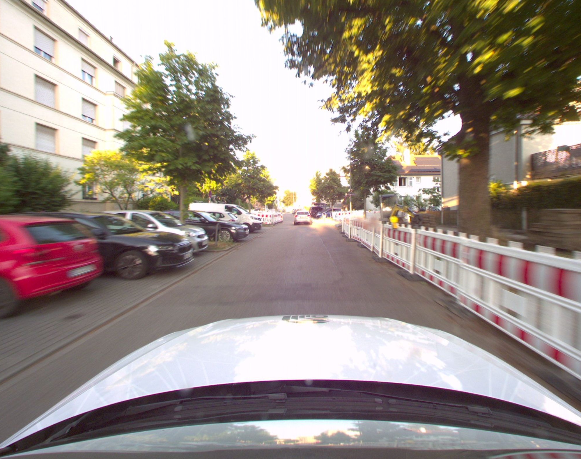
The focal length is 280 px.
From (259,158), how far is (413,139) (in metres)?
15.6

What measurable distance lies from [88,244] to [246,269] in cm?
337

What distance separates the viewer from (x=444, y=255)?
5.00 meters

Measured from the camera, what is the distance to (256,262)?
27.4 ft

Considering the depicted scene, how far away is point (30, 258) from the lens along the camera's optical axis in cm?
438

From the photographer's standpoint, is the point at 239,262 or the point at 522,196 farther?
the point at 522,196

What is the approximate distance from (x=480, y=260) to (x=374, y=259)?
15.7 feet

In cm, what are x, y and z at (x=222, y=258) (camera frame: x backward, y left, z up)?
(-930, 217, -91)

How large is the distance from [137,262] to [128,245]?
537mm

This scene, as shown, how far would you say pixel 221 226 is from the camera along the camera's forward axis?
12.8 m

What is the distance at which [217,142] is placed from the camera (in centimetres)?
1132

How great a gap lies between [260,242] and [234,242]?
5.00 feet

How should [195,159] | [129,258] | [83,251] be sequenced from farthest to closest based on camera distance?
[195,159] > [129,258] > [83,251]

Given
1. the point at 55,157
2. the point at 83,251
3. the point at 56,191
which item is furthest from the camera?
the point at 55,157

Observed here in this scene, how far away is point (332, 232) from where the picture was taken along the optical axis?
1901cm

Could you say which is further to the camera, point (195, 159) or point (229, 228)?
point (229, 228)

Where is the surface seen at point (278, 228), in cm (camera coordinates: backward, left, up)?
(-2291, 90, 9)

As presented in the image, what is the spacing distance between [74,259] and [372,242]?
816 cm

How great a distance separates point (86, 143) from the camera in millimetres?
22362

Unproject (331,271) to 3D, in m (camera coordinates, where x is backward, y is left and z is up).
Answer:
(-6.83, -0.99, -0.98)

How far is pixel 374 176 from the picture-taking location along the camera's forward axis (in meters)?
21.1

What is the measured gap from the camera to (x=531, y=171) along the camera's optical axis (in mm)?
14421
